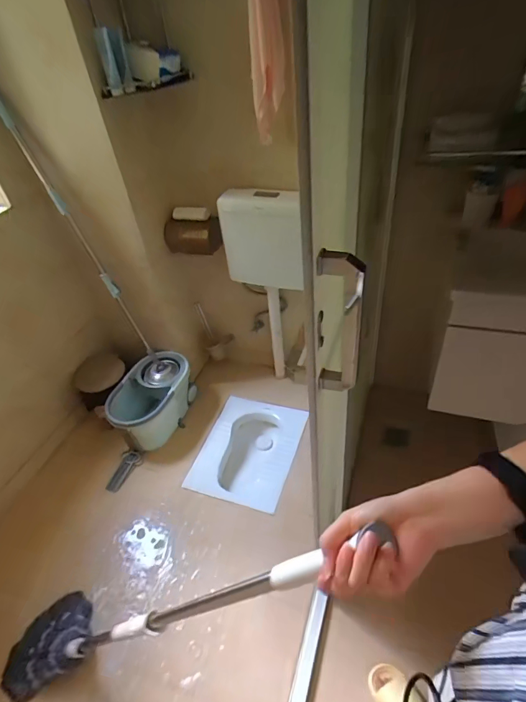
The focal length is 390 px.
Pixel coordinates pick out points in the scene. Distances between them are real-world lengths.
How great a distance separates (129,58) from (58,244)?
2.237 ft

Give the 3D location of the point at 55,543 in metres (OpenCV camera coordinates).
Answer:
(-0.817, 0.759, 1.532)

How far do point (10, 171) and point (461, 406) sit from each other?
1.680 m

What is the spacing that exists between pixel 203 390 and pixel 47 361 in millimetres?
687

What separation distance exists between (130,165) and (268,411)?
1.216 meters

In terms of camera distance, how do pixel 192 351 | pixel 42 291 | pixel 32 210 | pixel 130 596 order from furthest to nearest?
1. pixel 192 351
2. pixel 42 291
3. pixel 32 210
4. pixel 130 596

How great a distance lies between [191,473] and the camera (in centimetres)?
155.5

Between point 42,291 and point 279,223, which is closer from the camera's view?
point 279,223

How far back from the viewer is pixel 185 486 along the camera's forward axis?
1.528m

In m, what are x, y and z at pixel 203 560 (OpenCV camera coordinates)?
(-0.209, 0.730, 1.355)

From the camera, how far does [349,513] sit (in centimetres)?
38.3

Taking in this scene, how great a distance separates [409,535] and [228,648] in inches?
42.58

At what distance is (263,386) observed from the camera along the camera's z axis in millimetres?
1952

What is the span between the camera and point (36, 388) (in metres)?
1.651

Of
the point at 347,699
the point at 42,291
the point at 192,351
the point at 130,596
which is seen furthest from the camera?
the point at 192,351

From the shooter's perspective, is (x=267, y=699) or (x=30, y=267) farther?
(x=30, y=267)

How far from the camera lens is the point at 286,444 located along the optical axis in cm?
174.7

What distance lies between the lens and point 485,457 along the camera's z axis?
38.0cm

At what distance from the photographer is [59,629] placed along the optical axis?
118.5cm

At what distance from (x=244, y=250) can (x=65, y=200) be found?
2.412 feet

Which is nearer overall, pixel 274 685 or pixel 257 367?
pixel 274 685

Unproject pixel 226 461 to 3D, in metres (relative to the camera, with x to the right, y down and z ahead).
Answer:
(-0.155, 0.471, 1.659)

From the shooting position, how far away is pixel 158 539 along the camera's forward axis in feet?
4.580
